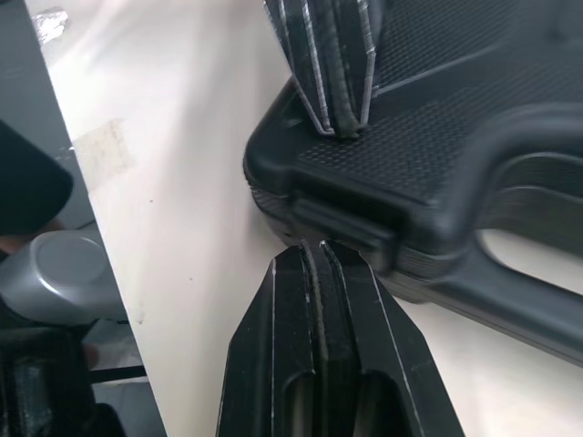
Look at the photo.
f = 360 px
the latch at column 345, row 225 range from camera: 0.092m.
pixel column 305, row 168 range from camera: 0.093m.
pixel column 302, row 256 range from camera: 0.080m.
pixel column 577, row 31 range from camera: 0.106m.
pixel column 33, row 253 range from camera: 0.330m.
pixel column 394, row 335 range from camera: 0.061m.
